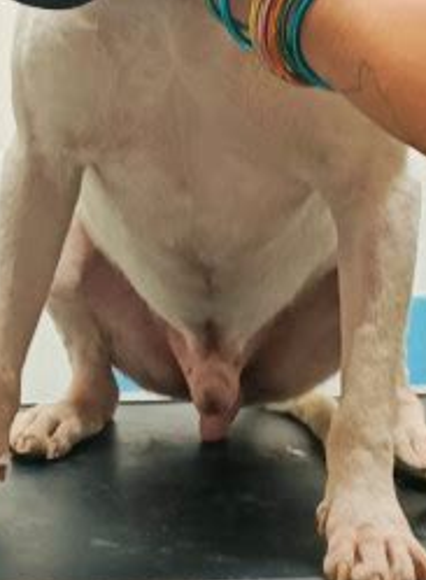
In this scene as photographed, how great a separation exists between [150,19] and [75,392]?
18.8 inches

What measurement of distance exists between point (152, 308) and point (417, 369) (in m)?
0.70

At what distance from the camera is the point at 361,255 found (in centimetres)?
117

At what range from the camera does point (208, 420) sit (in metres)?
1.45

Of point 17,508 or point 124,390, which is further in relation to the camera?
point 124,390

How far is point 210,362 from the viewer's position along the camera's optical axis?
4.64 feet

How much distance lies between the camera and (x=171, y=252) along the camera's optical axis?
1310 mm

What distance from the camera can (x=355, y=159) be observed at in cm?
114

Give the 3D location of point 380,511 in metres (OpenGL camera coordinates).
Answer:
(0.13, -0.18, -1.13)

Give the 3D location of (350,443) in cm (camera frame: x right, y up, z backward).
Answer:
(11, -13, -117)

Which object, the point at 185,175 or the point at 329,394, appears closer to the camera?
the point at 185,175

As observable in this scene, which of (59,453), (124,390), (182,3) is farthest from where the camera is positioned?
(124,390)

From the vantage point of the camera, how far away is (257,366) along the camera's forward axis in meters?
1.46

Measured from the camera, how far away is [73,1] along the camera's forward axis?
907mm

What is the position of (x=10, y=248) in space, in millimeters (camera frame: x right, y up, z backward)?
(-180, 37, -1217)

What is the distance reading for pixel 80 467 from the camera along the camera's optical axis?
4.47ft

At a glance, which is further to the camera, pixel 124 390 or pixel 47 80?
pixel 124 390

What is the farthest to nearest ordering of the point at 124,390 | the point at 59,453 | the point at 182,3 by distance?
the point at 124,390, the point at 59,453, the point at 182,3

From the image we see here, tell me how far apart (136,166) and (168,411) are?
0.49 metres

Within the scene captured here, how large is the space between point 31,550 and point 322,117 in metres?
0.42

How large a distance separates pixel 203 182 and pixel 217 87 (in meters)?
0.11

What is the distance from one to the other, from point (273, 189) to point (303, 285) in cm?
19

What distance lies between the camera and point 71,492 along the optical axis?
1.29 meters
